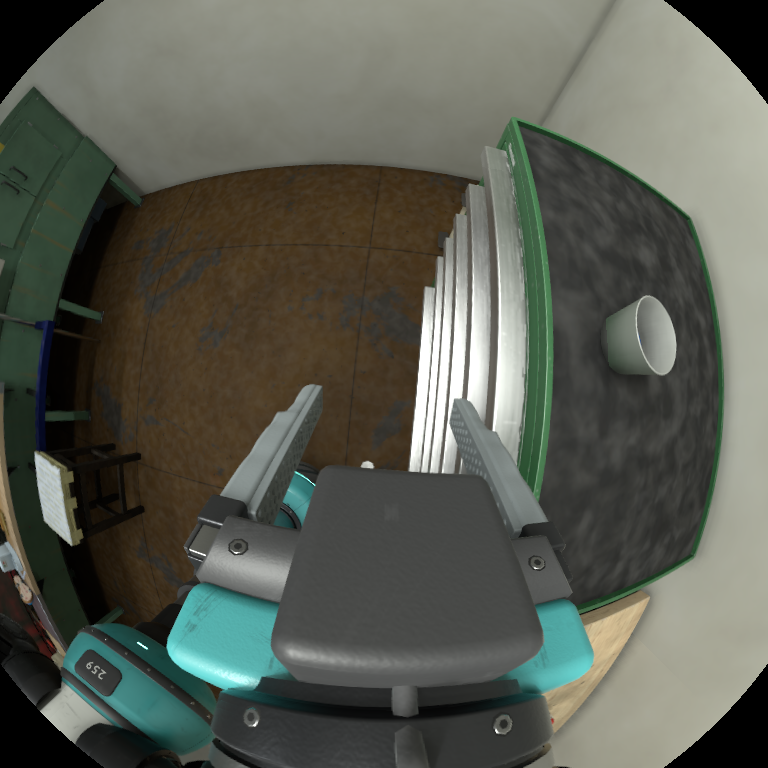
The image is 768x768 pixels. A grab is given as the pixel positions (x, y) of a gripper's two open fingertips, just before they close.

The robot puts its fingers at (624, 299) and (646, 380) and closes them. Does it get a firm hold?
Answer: Yes

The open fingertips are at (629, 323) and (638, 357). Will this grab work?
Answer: No

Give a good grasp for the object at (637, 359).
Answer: [[626, 298], [645, 381]]

